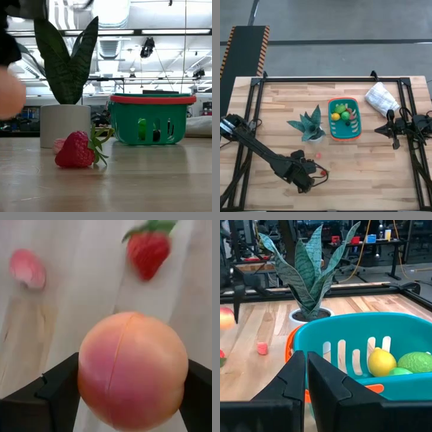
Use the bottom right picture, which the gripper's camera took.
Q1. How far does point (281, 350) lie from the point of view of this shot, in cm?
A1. Roughly 43.5 cm from the viewpoint.

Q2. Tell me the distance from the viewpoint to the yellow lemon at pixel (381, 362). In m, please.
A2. Around 0.305 m.

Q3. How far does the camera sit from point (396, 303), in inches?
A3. Looks like 26.1 in.

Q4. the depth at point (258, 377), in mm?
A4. Point (258, 377) sits about 350 mm away.

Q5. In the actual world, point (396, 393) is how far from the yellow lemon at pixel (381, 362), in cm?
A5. Looks like 9.2 cm.

